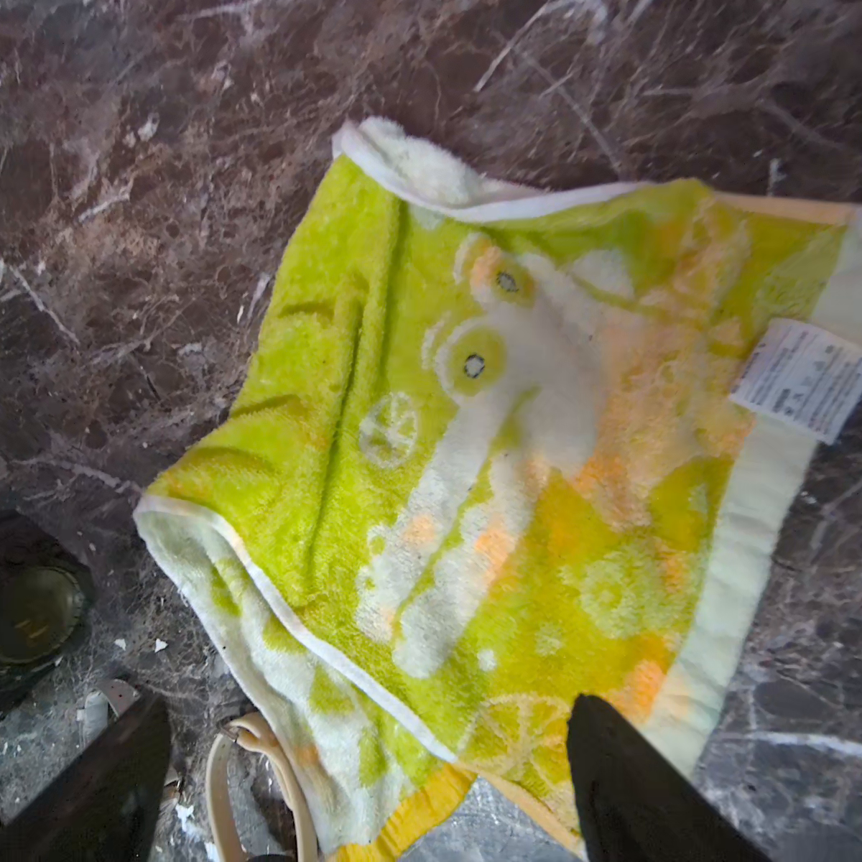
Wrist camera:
<question>I need the offset from my fingertips to the white care tag at pixel (807,378) along my own left/right, up/down and forward/back axes.</question>
<answer>Right: 15.3 cm, up: 3.2 cm and forward: 9.8 cm</answer>
<question>Please tell me how far I should go up or down in the end effector's frame to center on the towel at pixel (427,417).</question>
<answer>Up: 0.4 cm</answer>
<question>What side-to-side motion aligns the claw with the towel at pixel (427,417)?</question>
<answer>Right: 2.5 cm</answer>
<question>In the direction the gripper is pointing, how far off is the towel at pixel (427,417)?</question>
<answer>12.7 cm</answer>
